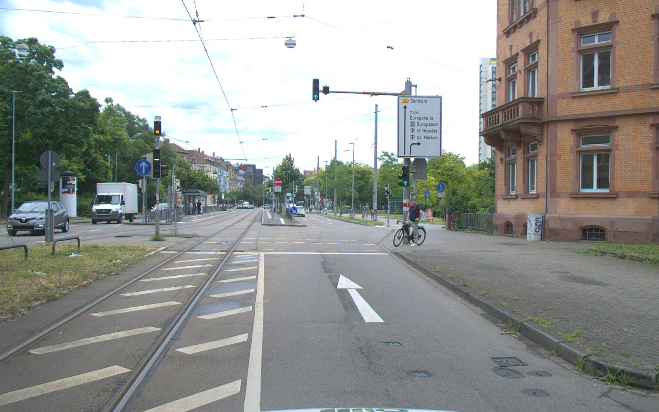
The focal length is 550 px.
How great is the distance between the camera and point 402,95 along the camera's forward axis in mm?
22475

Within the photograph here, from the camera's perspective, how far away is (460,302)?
8.70m

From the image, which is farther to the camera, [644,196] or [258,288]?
[644,196]

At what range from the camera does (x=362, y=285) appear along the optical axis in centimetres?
1032

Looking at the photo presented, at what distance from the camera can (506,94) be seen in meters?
26.3

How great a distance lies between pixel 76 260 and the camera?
12.7 m

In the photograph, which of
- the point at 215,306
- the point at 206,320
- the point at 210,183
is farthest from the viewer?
the point at 210,183

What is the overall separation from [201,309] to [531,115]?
18.5m

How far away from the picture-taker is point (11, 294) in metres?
8.25

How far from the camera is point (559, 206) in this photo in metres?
21.8

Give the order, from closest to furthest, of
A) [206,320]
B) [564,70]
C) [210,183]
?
1. [206,320]
2. [564,70]
3. [210,183]

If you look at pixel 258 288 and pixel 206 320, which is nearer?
pixel 206 320

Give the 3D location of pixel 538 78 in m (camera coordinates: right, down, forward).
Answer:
(8.61, -5.00, 23.47)

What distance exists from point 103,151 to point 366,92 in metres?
45.3

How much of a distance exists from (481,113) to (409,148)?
6148 millimetres

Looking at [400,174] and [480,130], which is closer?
[480,130]

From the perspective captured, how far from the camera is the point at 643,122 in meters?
20.0

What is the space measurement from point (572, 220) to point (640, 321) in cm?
1561

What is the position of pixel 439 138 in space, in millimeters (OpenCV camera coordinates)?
(4240, -2454, 22401)

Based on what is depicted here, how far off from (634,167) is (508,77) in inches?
312

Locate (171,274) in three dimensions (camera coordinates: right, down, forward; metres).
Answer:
(-3.37, 1.41, 11.41)

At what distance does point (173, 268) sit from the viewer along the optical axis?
12.5m

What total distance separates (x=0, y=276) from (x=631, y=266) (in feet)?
40.9
